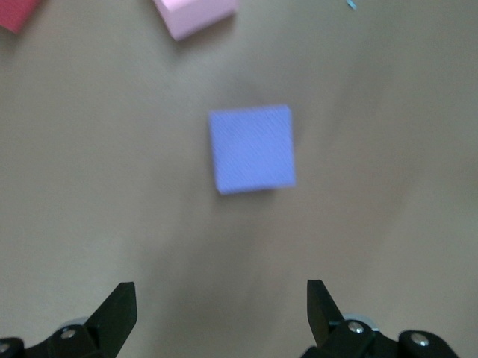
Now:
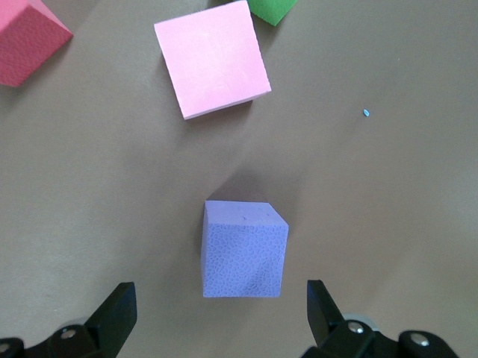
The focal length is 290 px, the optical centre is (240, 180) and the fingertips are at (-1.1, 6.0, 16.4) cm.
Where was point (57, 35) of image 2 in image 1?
out of view
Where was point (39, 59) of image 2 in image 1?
out of view
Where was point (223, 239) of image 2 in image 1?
[227, 126]
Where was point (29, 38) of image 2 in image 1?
out of view
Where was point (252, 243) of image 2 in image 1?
[255, 127]
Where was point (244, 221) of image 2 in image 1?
[245, 109]
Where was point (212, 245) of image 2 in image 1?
[217, 135]
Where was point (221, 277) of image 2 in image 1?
[231, 166]
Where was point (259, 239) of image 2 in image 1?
[261, 122]
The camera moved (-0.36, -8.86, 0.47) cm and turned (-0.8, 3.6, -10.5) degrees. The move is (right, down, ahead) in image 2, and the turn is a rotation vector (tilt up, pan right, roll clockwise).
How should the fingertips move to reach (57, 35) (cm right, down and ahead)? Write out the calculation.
In image 1: out of view, so can't triangulate
Estimated depth ≈ 20.6 cm
Right of the camera ≈ -13.2 cm
Down from the camera ≈ -10.4 cm
Offset = (right, down, depth) - fingertips = (-13.2, -10.4, 20.6) - (-1.1, 6.0, 16.4) = (-12.1, -16.4, 4.2) cm
Is that point where the fingertips would close? no
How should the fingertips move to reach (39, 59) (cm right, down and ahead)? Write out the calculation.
In image 1: out of view, so can't triangulate
Estimated depth ≈ 21.3 cm
Right of the camera ≈ -14.9 cm
Down from the camera ≈ -9.0 cm
Offset = (right, down, depth) - fingertips = (-14.9, -9.0, 21.3) - (-1.1, 6.0, 16.4) = (-13.8, -15.0, 4.9) cm
Is that point where the fingertips would close? no
